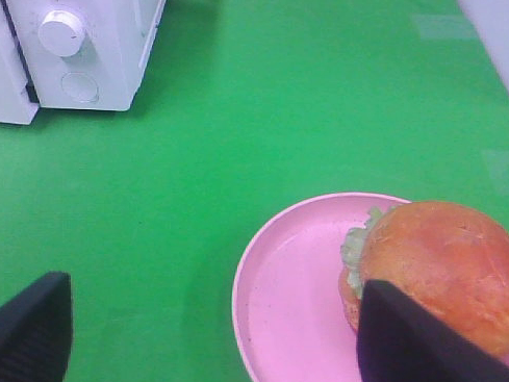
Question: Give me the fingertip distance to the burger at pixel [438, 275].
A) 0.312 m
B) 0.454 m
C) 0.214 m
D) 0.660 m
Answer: C

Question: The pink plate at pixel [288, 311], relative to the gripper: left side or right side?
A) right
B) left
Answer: A

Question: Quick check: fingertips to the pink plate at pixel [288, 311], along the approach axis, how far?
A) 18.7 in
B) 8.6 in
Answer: B

